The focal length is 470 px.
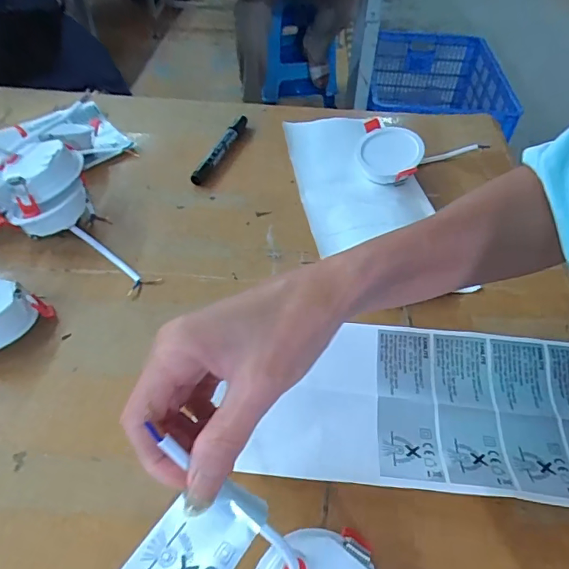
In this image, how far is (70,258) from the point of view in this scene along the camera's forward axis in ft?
1.41

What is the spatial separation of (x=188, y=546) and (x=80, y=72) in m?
1.25

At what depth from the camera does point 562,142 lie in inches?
12.22

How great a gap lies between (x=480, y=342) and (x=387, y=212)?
0.562 ft

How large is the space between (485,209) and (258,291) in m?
0.16

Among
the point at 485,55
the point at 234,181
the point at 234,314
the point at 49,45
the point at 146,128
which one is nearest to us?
the point at 234,314

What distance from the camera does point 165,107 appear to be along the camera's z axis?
63.3cm

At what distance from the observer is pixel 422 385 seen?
13.66 inches

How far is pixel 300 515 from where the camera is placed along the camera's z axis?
0.927 ft

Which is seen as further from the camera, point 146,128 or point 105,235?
point 146,128

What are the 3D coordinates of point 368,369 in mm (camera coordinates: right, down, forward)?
(63, 64, 352)

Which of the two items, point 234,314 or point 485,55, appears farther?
point 485,55

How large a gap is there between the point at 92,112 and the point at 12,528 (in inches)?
19.91

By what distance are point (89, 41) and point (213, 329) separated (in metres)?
1.25

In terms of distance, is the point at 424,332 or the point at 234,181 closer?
the point at 424,332

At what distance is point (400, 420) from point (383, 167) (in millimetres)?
287

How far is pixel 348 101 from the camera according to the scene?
8.093ft

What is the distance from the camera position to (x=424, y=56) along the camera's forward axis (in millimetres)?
2062

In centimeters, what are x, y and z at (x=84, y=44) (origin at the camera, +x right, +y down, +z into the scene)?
(-49.4, -59.2, 115.9)

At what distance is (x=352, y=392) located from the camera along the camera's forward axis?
1.115ft

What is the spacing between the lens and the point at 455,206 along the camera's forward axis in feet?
0.95

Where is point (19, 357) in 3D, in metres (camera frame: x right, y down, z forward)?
(-0.199, 0.055, 0.352)

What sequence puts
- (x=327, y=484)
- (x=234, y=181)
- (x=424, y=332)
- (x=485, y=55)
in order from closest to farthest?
(x=327, y=484)
(x=424, y=332)
(x=234, y=181)
(x=485, y=55)
